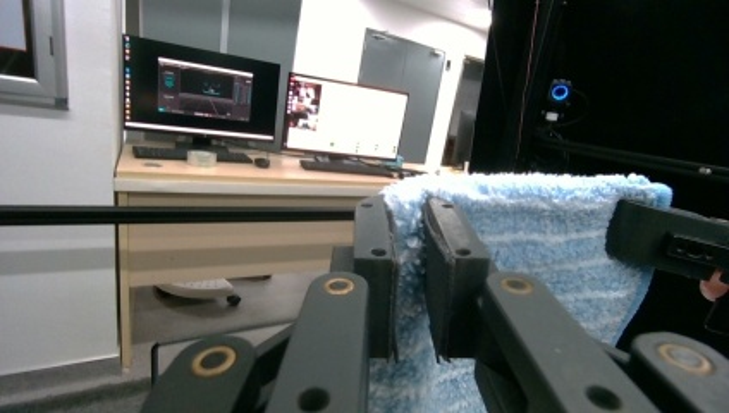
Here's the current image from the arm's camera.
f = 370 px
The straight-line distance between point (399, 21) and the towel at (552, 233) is 490.6 centimeters.
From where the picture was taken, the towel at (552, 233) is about 14.6 centimeters away.
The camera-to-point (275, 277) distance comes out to 217.4 centimeters.
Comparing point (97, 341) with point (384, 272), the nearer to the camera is point (384, 272).
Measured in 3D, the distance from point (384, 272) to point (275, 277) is 219.4 centimeters.
